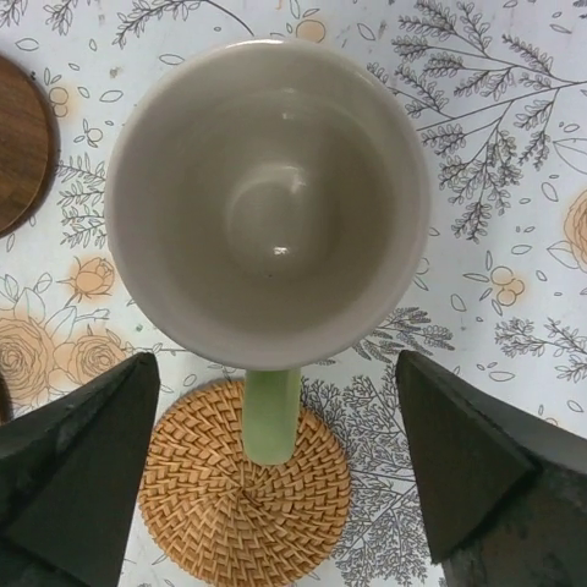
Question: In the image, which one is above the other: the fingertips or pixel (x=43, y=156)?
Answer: pixel (x=43, y=156)

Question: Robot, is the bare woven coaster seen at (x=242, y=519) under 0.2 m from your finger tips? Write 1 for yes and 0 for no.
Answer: 1

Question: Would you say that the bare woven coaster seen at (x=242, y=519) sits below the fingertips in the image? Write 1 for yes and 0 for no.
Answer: 1

